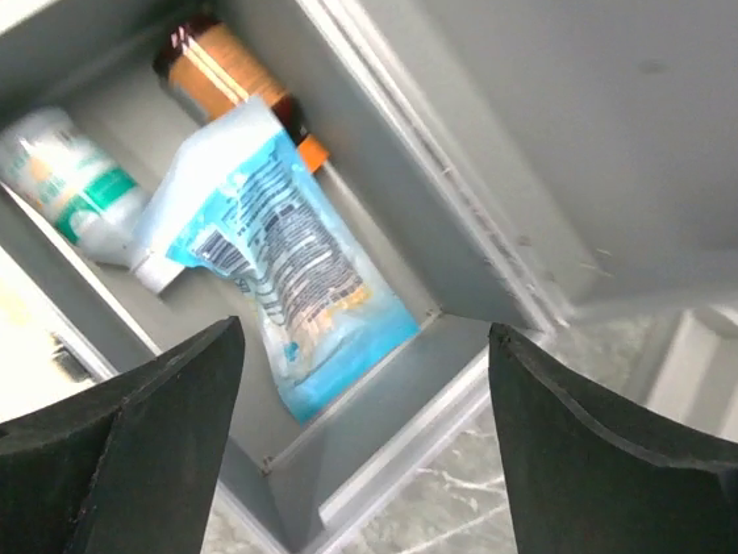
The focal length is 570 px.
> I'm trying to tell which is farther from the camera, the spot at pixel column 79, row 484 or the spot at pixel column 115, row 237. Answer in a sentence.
The spot at pixel column 115, row 237 is deeper.
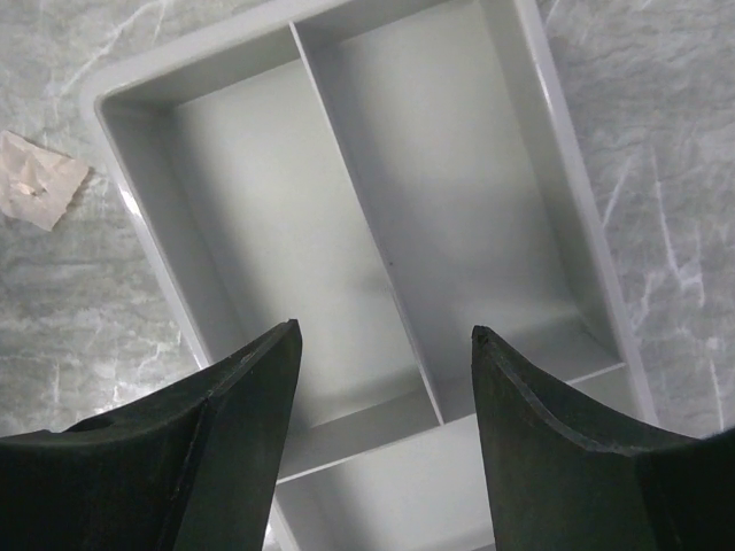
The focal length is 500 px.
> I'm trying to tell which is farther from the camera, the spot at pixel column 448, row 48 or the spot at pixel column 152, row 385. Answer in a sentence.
The spot at pixel column 152, row 385 is deeper.
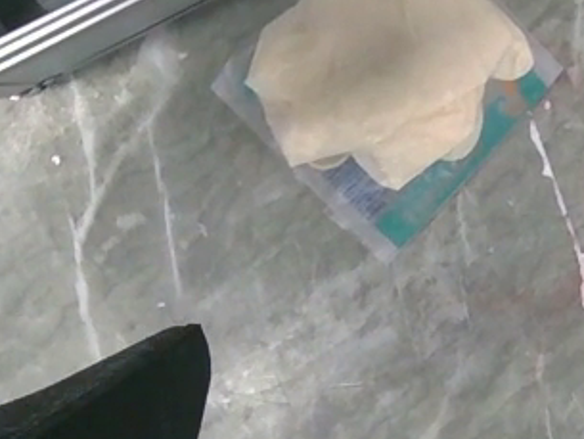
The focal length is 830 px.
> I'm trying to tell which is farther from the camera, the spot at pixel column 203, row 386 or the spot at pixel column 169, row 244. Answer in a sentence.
The spot at pixel column 169, row 244 is deeper.
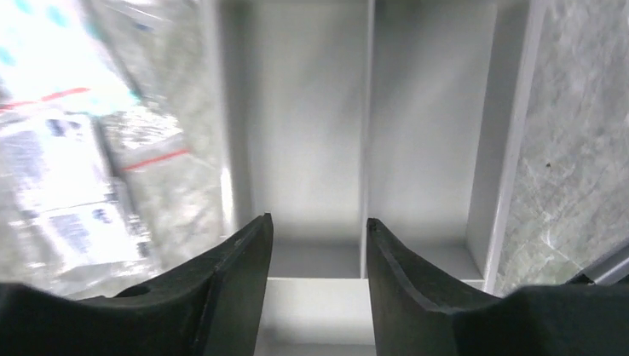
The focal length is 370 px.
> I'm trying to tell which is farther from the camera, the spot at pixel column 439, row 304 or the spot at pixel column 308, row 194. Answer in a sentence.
The spot at pixel column 308, row 194 is deeper.
